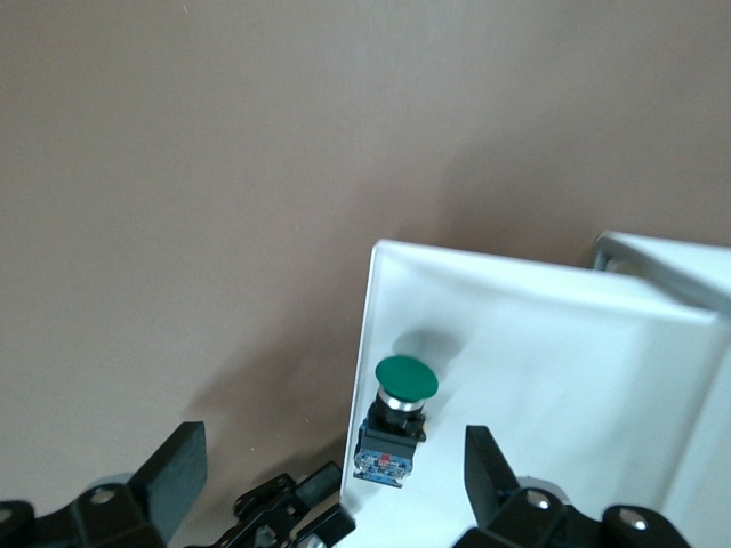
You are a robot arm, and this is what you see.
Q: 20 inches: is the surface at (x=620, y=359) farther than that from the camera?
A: No
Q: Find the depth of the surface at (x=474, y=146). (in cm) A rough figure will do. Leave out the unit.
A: 32
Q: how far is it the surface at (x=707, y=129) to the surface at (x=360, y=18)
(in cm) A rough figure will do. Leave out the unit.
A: 25
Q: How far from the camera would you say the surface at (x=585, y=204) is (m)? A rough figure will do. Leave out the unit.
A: 0.32
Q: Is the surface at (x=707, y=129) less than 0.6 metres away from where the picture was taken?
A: Yes
